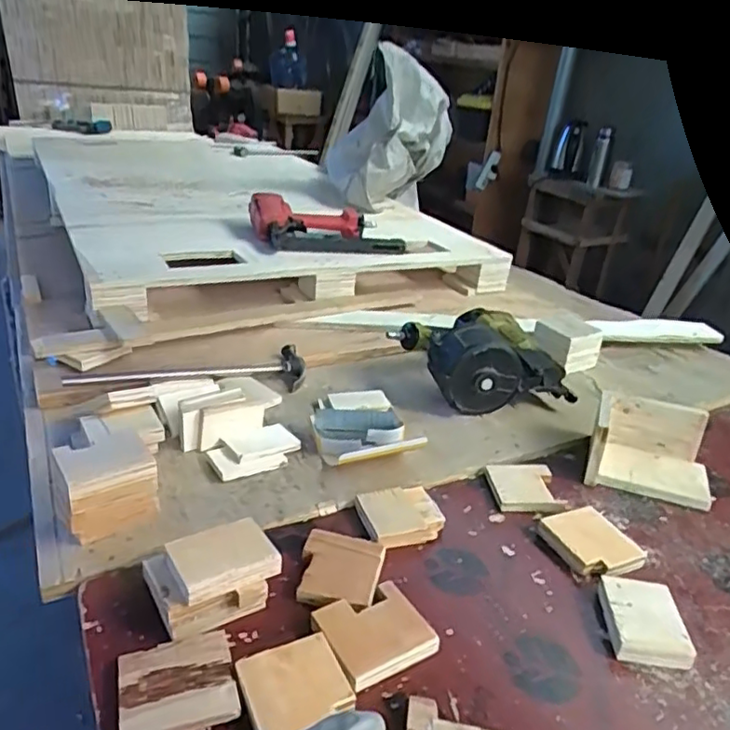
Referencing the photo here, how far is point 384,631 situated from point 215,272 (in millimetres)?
736

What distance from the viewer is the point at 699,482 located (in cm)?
82.2

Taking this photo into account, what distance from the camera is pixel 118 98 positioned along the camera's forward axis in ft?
7.051

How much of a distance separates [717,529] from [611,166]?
189.1 centimetres

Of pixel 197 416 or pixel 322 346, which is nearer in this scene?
pixel 197 416

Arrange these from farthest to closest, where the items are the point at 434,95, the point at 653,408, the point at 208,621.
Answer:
the point at 434,95, the point at 653,408, the point at 208,621

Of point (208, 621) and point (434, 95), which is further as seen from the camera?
point (434, 95)

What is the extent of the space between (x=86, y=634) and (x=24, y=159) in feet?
5.041

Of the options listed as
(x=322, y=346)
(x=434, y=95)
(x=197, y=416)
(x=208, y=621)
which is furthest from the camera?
(x=434, y=95)

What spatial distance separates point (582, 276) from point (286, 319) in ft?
5.727

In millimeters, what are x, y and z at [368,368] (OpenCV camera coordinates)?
(6, 6, 1081)

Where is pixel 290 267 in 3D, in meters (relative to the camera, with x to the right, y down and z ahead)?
(-0.143, -0.187, 1.185)

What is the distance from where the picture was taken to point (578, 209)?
245.0cm

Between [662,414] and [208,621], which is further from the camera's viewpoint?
[662,414]

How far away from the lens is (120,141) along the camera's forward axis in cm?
186.4

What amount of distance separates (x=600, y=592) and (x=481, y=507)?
17.5cm

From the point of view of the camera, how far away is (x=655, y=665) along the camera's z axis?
0.570 m

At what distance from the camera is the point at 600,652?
23.18 inches

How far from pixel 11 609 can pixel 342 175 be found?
1.323m

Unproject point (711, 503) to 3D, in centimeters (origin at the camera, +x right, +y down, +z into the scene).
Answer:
(44.6, 17.8, 79.2)

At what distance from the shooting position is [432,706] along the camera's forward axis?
19.85 inches

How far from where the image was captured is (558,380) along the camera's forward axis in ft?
3.220

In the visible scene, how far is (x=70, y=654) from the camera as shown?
1.353 metres
